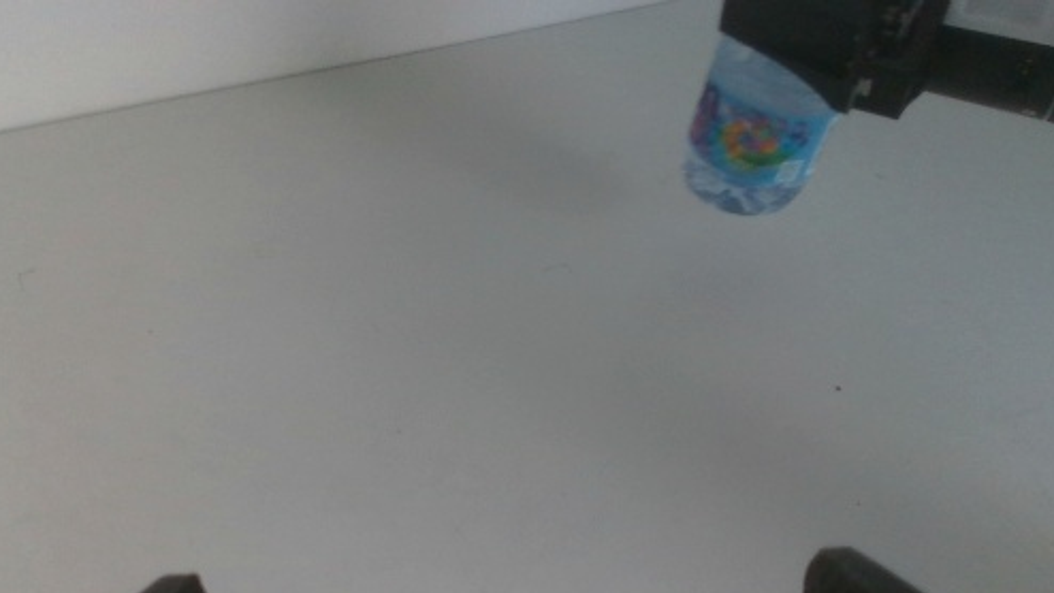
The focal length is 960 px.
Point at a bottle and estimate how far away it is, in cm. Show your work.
Position in the image: (764, 116)
Endpoints: (698, 110), (814, 163)
Span in pixels = sqrt((814 - 698)^2 + (163 - 110)^2) = 128 px
Actual span: about 5.8 cm
Depth = focal length * actual span / span in pixels = 960 * 5.8 / 128 = 43.5 cm
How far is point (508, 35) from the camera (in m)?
0.675
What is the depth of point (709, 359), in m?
0.492
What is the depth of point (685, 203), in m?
0.571
